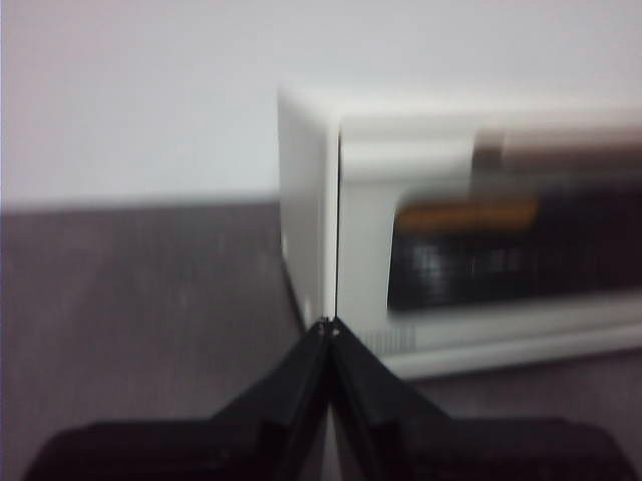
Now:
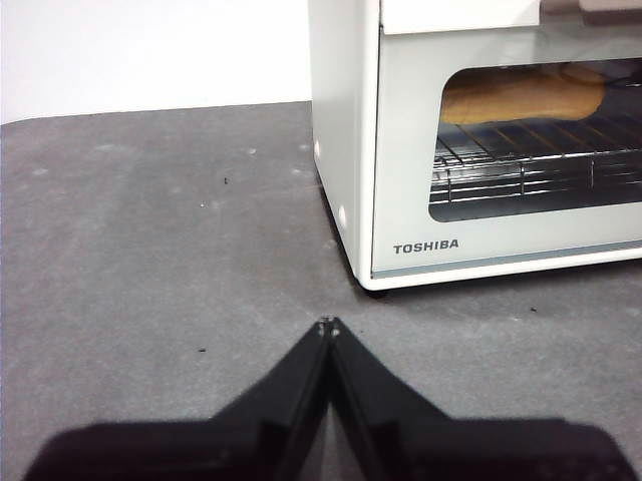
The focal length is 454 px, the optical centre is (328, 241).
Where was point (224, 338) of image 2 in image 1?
hidden
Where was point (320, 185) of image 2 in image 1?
[286, 276]
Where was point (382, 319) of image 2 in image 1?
hidden
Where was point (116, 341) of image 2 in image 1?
hidden
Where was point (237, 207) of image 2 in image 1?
[205, 297]
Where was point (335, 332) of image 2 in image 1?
on the gripper
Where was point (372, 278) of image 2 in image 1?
hidden
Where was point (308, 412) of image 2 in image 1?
on the gripper
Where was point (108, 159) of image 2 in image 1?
[78, 249]
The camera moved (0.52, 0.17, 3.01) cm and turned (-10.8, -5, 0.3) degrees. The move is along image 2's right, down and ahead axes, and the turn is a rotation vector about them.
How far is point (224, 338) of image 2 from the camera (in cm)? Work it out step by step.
In image 1: hidden, so can't triangulate
Depth by eye ≈ 28.4 cm
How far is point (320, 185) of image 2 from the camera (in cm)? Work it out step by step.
In image 1: (286, 276)
Lens distortion: small
With the camera's turn undone = (286, 276) rotated by (10.8, 5, -0.3) degrees = (326, 190)
Parallax in x = 326 - 320 = 6 px, too small to triangulate
Depth by eye ≈ 45.6 cm
